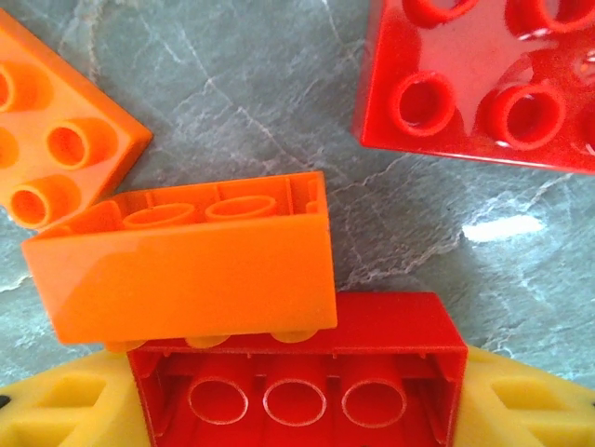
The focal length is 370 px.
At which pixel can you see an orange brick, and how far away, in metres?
(187,270), 0.053 metres

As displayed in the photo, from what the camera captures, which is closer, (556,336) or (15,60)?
(15,60)

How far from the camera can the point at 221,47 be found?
0.242ft

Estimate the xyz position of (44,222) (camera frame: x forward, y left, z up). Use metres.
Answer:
(0.073, 0.050, 0.000)

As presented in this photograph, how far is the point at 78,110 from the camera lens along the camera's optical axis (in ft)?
0.229

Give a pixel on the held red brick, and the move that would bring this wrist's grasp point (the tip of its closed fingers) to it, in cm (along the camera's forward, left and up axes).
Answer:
(297, 368), offset (-2.7, 0.0, 0.9)

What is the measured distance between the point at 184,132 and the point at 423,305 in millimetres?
64

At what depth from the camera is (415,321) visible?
0.237 ft

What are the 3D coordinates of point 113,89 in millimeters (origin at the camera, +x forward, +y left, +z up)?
(78, 38, 29)

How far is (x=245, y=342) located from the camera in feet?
0.218

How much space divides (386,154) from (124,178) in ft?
0.195

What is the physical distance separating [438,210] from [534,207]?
2.1 cm

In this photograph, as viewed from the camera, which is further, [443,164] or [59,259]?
[443,164]

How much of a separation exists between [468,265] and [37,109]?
9.8 cm

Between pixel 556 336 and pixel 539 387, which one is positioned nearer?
pixel 539 387

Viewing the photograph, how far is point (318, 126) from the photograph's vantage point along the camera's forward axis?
0.078m

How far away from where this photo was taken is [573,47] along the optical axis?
53 millimetres

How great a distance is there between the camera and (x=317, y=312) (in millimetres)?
55

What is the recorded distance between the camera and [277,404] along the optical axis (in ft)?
0.227
